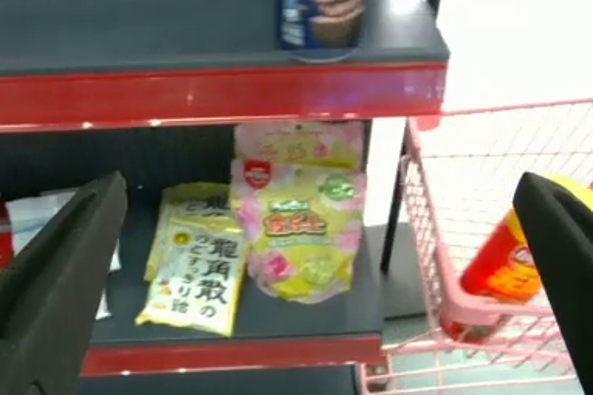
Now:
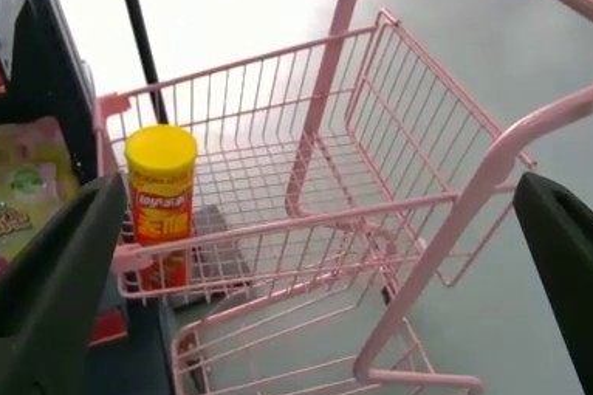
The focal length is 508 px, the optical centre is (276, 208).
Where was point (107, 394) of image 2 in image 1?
out of view
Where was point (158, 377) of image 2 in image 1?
[344, 392]
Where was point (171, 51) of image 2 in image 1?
hidden
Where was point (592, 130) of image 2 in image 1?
out of view
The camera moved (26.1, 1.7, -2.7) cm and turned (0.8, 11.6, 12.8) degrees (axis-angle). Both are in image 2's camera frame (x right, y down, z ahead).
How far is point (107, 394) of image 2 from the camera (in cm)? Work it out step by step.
Same point in image 1: out of view, so can't triangulate
Depth ≈ 105.4 cm
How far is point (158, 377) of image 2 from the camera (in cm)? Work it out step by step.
Same point in image 1: (344, 392)
Lens distortion: small
With the camera's turn undone = (344, 392) rotated by (-0.8, -11.6, -12.8) degrees = (281, 389)
Disparity in x = 281 - 158 = 123 px
Pixels from centre = 281 - 276 = 5 px
Depth = (focal length × move right - pixels from centre × move ahead) / disparity = (508 × 26.1 - 5 × (-2.7)) / 123 = (13258.8 - (-13.5)) / 123 = 13272.3 / 123 = 107.9 cm
